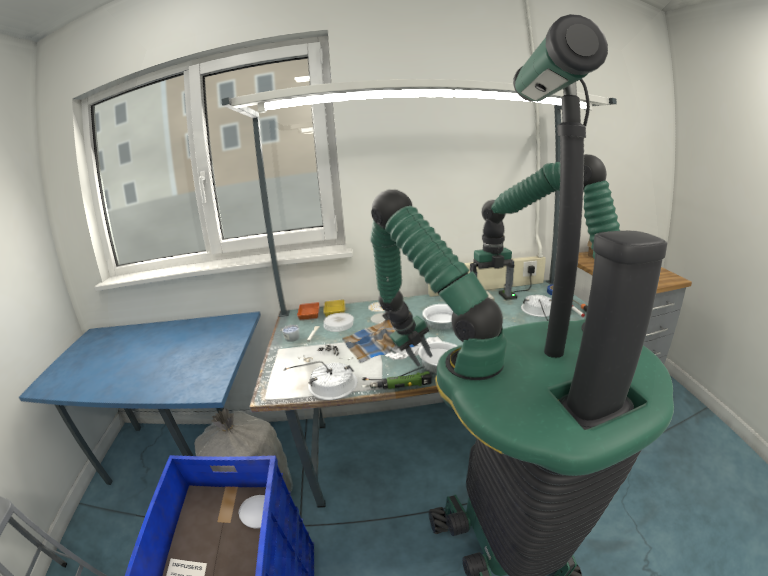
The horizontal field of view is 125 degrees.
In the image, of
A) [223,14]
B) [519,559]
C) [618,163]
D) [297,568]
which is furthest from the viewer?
[618,163]

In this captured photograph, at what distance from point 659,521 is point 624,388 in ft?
4.279

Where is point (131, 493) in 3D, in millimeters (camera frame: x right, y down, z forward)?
(-1408, 1146, 1365)

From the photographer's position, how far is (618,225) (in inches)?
27.69

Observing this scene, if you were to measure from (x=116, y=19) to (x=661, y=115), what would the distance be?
3.250 metres

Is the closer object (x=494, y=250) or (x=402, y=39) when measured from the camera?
(x=494, y=250)

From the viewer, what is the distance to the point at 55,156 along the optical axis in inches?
49.33

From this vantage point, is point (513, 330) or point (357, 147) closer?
point (513, 330)

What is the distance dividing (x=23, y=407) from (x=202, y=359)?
114.7 centimetres

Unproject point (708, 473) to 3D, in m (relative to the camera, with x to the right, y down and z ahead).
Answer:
(1.760, 1.006, 1.127)

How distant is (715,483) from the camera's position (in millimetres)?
1052

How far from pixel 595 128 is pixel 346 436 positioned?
2.264 meters

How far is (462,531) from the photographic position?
3.415 feet

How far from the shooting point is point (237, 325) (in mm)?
1590

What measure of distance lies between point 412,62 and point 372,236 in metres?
1.078

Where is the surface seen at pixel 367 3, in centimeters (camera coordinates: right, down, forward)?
(-7.7, -132.2, 125.8)

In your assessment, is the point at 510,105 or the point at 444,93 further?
the point at 510,105

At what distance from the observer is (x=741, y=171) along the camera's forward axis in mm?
1187

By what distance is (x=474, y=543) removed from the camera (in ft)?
3.886

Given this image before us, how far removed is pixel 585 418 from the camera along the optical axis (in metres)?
0.563

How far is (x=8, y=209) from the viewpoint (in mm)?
1028

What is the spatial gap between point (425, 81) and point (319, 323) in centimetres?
109.1

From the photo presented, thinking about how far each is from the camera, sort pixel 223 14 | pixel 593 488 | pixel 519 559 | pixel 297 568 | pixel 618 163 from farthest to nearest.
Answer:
pixel 618 163 > pixel 223 14 > pixel 297 568 > pixel 519 559 > pixel 593 488
